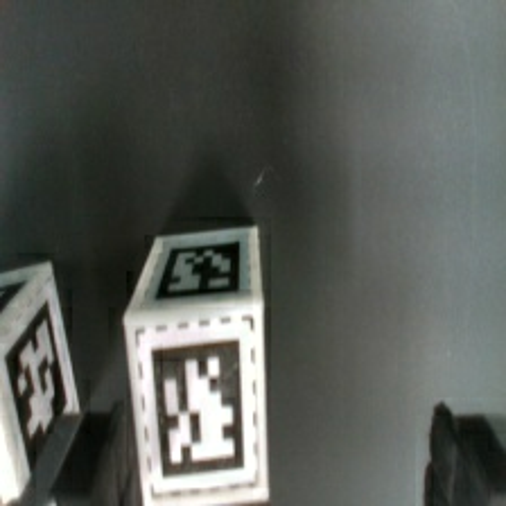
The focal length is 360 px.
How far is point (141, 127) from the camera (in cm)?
10.1
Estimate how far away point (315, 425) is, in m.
0.122
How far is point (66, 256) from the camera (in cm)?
10.7
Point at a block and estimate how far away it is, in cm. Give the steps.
Position in the image: (193, 319)
Opposite edges: (130, 369), (264, 365)
Span in pixels = √((264 − 130)² + (369 − 365)²) = 134 px
True span ≈ 3.0 cm
Depth = focal length × true span ÷ span in pixels = 360 × 3.0 ÷ 134 = 8.1 cm
